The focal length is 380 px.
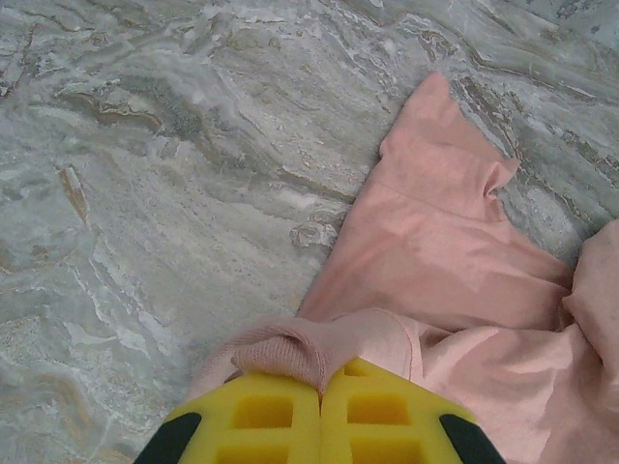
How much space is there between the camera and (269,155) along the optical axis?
363mm

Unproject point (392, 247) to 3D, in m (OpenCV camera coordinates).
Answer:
(0.075, 0.015, 0.366)

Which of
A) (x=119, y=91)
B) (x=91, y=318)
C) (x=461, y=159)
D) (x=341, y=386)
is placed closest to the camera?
(x=341, y=386)

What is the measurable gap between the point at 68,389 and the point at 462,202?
15.07 inches

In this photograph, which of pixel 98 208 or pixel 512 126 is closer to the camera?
pixel 98 208

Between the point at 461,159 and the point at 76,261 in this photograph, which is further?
the point at 461,159

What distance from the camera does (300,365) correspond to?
0.08 meters

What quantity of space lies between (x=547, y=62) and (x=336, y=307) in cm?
47.4

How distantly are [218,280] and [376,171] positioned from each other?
18.6 cm

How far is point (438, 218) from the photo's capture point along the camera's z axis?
386 millimetres

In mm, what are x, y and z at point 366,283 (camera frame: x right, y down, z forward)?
(48, 47, 350)

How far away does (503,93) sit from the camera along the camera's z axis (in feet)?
1.58

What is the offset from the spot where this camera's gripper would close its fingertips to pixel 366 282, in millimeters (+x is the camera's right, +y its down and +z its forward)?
(46, 11, 258)

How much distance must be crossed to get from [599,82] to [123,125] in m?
0.63

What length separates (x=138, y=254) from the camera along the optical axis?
30.5 cm

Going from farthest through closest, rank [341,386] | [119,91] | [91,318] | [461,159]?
1. [461,159]
2. [119,91]
3. [91,318]
4. [341,386]

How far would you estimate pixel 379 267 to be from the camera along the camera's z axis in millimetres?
359

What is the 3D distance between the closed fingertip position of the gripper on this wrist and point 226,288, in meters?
0.24

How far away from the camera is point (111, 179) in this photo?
0.32 meters

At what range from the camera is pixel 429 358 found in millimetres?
329

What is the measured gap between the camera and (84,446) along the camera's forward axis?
0.851 feet

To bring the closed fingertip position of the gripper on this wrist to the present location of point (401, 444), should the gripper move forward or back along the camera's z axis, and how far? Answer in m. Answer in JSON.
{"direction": "back", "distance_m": 0.034}

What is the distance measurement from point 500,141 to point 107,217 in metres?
0.43

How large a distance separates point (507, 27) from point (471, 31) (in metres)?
0.07

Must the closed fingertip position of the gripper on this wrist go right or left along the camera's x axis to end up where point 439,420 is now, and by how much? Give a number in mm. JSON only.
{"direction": "right", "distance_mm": 19}

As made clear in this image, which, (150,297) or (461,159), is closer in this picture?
(150,297)

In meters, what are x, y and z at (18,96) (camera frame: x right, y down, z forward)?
(-0.247, -0.114, 0.314)
